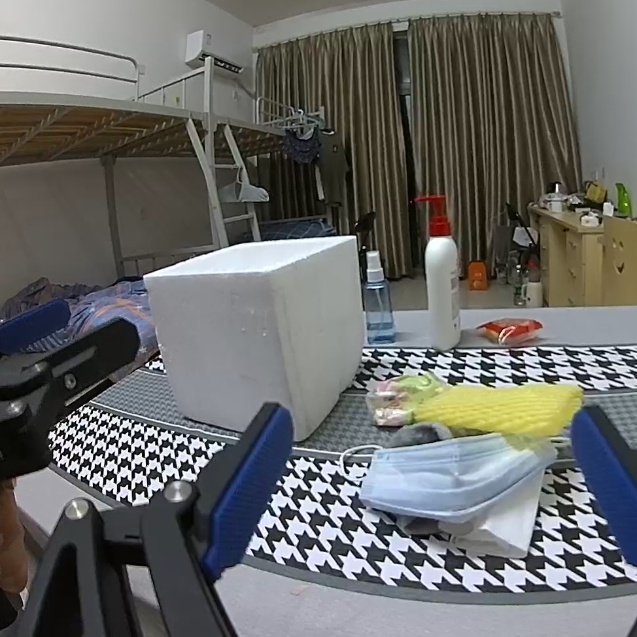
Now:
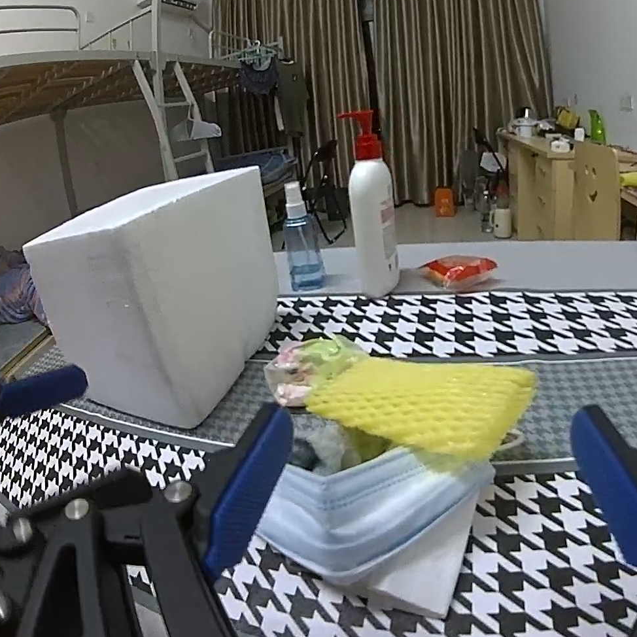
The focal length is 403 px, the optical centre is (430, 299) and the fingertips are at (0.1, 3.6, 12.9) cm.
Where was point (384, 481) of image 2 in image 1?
[483, 452]
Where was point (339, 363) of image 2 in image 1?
[430, 392]
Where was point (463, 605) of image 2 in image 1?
[537, 550]
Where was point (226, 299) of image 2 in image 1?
[333, 341]
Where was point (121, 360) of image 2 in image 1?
[244, 381]
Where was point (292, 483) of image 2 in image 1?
[416, 457]
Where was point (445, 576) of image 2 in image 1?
[524, 528]
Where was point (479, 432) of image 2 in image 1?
[550, 416]
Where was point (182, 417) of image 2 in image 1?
[295, 432]
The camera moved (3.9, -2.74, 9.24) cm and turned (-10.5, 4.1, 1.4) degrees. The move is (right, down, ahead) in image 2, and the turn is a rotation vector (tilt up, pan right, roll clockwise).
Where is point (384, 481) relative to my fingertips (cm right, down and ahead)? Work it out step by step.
In image 1: (483, 452)
Lens distortion: significant, but it mostly cancels in the depth
With the camera's turn undone = (483, 452) rotated by (10.5, -4.1, -1.4) degrees = (455, 371)
Shift in y = 371 - 481 = -110 px
Pixels from centre = 371 - 299 = 72 px
Depth = (focal length · move down - pixels from centre · move ahead) / shift = (403 · (-2.74) - 72 · 9.24) / (-110) = (-1104.22 - 665.28) / (-110) = -1769.5 / (-110) = 16.1 cm
Right of the camera ≈ -2.0 cm
Down from the camera ≈ 7.8 cm
Offset = (right, down, depth) - fingertips = (-2.0, 7.8, 16.1) - (0.1, 3.6, 12.9) = (-2.1, 4.2, 3.2) cm
Between the fingers? no
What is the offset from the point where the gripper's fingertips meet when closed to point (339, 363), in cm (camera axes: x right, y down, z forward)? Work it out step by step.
In image 1: (430, 392)
Lens distortion: small
With the camera's turn undone = (430, 392) rotated by (10.5, -4.1, -1.4) degrees = (403, 317)
Shift in x = 403 - 339 = 64 px
Pixels from centre = 403 - 430 = -27 px
Depth = (focal length · move right - pixels from centre · move ahead) / shift = (403 · 3.9 - (-27) · 9.24) / 64 = (1571.7 - (-249.48)) / 64 = 1821.18 / 64 = 28.5 cm
Right of the camera ≈ -6.6 cm
Down from the camera ≈ 4.7 cm
Offset = (right, down, depth) - fingertips = (-6.6, 4.7, 28.5) - (0.1, 3.6, 12.9) = (-6.7, 1.1, 15.6) cm
Between the fingers? no
